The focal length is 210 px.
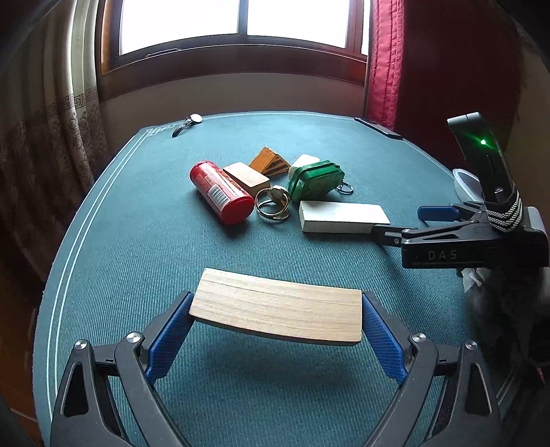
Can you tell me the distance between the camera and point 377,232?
181 millimetres

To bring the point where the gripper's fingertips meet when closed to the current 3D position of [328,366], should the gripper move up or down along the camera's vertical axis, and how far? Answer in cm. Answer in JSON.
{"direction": "down", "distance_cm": 4.8}

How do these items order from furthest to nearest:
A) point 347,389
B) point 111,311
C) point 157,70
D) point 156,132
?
point 157,70, point 156,132, point 111,311, point 347,389

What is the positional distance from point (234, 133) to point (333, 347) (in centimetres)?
38.5

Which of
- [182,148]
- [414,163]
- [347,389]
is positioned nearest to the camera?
[347,389]

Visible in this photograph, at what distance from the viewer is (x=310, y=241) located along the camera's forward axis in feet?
0.603

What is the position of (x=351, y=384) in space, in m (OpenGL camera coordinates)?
(0.047, -0.094, -0.101)

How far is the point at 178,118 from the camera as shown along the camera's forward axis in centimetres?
60.6

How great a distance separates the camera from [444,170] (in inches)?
15.31

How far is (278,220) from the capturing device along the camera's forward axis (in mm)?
201

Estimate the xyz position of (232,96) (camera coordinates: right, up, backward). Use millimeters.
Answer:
(-147, 470, -610)

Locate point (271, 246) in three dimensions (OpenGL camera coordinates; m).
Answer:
(-0.003, -0.011, -0.177)

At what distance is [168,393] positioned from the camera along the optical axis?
8.8cm

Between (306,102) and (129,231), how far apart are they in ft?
2.454

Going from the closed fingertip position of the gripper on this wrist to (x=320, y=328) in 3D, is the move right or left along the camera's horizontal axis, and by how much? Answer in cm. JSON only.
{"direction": "right", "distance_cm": 2.2}

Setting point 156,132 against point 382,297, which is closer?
point 382,297

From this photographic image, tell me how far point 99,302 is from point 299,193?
0.208 metres

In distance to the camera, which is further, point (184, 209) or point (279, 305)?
point (184, 209)

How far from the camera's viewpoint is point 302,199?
209mm

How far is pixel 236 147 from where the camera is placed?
1.057ft

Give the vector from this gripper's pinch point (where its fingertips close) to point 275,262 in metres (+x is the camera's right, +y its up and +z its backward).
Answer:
(0.000, 0.012, -0.036)

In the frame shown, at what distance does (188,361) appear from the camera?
107 mm

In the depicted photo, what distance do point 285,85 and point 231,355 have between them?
792mm

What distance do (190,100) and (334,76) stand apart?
0.539 metres

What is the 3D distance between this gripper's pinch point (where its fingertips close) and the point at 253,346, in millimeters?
40

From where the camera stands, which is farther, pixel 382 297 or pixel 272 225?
pixel 272 225

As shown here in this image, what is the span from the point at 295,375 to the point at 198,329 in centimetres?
6.8
